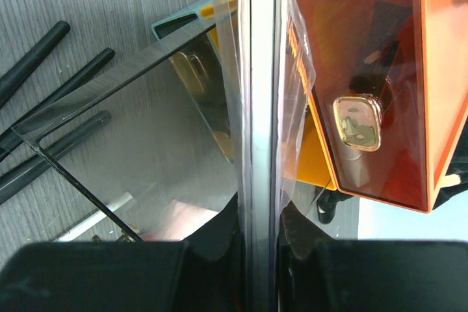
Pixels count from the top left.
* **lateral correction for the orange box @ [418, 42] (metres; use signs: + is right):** 0.073
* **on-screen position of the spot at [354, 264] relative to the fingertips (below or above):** below
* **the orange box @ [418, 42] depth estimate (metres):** 0.128
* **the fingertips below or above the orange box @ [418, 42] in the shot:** below
